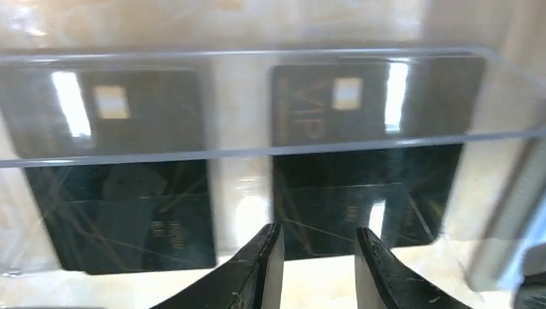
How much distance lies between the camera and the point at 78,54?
5.54 inches

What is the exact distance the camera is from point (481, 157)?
172 millimetres

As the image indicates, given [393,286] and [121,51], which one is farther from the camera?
[121,51]

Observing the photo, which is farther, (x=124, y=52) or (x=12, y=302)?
(x=12, y=302)

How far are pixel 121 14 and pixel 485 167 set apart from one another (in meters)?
0.149

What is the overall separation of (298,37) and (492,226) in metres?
0.131

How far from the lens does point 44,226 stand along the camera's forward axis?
175mm

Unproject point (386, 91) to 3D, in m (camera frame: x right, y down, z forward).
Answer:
(0.041, -0.022, 0.152)

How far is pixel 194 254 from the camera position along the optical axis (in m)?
0.188

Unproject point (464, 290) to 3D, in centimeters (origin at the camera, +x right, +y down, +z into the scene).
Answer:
(10.3, 7.3, 21.7)

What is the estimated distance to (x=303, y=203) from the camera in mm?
175

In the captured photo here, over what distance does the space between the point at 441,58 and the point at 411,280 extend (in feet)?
0.291

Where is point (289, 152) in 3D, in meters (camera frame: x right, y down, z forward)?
(0.006, -0.001, 0.160)

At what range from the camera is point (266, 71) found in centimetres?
14.7

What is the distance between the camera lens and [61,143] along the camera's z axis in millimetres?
157

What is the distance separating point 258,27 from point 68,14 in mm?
56

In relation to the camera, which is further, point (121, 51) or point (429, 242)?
point (429, 242)

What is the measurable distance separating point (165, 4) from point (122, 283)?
124 millimetres

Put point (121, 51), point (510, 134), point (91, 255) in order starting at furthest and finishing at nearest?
point (91, 255)
point (510, 134)
point (121, 51)

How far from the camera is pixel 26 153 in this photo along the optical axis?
158 millimetres

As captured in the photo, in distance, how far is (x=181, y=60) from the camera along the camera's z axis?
5.66 inches

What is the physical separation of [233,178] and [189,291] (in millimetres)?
81

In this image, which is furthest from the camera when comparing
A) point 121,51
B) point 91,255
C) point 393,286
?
point 91,255
